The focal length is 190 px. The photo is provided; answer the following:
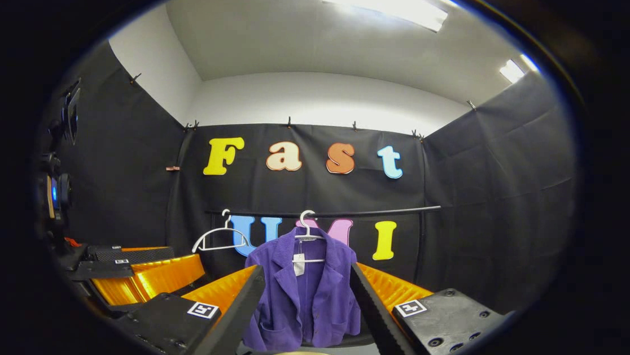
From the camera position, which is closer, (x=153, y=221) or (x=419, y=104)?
(x=153, y=221)

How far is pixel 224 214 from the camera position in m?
0.674

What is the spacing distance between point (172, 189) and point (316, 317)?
3.870ft

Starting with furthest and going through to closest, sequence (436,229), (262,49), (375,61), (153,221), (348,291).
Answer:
(375,61) > (262,49) > (436,229) > (153,221) > (348,291)

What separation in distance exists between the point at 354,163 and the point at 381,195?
1.028 feet

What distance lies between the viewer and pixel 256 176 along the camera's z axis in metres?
1.083

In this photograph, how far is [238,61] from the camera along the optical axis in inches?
68.44

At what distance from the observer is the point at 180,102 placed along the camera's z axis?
1.477 m

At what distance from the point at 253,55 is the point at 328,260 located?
2487mm

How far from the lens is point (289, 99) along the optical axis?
73.01 inches

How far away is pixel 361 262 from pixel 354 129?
106.9cm

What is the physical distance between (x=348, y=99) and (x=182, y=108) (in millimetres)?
1971

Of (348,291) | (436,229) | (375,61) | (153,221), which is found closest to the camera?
(348,291)

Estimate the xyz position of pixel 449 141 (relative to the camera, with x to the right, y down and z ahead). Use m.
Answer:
(1.094, -0.340, 1.146)

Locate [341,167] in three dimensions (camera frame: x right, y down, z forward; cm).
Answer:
(17.9, -7.9, 119.2)

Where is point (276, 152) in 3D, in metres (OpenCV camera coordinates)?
(-0.252, -0.191, 1.172)

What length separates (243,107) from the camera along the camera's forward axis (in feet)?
5.751

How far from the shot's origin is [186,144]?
42.92 inches

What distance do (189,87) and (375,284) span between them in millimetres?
2569

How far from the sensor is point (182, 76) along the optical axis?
4.489 ft

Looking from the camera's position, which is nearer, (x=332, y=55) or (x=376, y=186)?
(x=376, y=186)

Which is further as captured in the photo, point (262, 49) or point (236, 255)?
point (262, 49)

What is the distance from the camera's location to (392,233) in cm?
102.5
